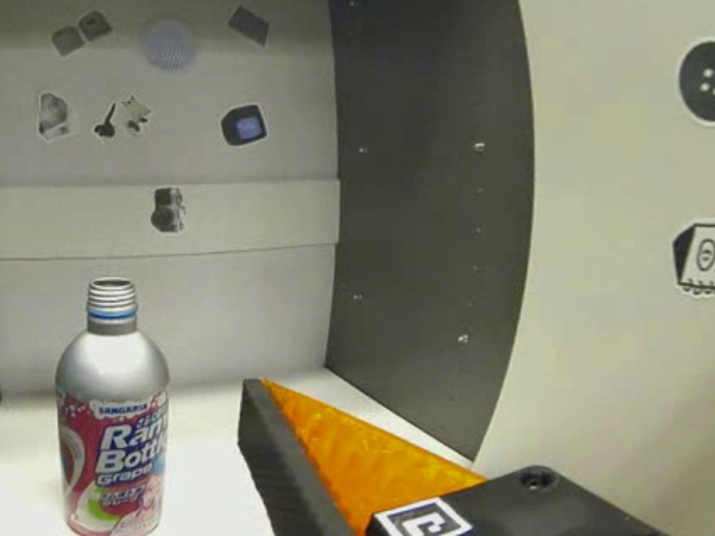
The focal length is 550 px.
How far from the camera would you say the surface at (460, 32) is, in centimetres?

Roughly 40.1 cm.

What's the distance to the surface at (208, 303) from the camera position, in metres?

Roughly 0.548 m.

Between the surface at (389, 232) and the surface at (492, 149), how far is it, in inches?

Roughly 6.3 in.

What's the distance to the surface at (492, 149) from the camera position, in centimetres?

Roughly 40.0 cm.

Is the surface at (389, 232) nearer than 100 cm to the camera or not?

Yep.

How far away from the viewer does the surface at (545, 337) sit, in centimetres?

Roughly 34.2 cm.

